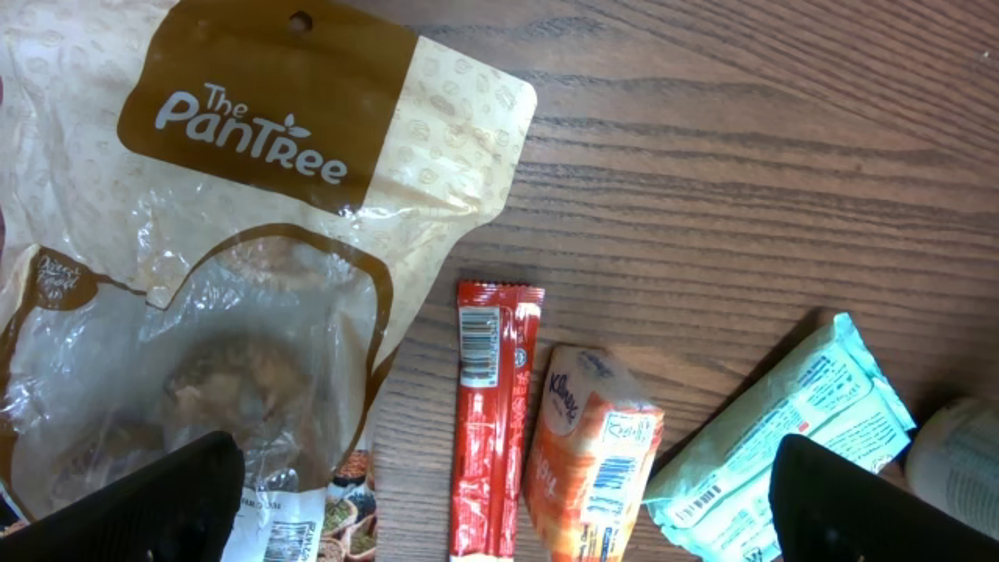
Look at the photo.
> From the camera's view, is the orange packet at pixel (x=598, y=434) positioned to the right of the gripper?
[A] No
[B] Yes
[B]
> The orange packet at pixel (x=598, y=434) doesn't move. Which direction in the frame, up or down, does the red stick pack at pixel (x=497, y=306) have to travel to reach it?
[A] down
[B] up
[A]
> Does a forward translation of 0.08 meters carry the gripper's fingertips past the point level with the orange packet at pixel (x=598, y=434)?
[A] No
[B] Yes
[B]
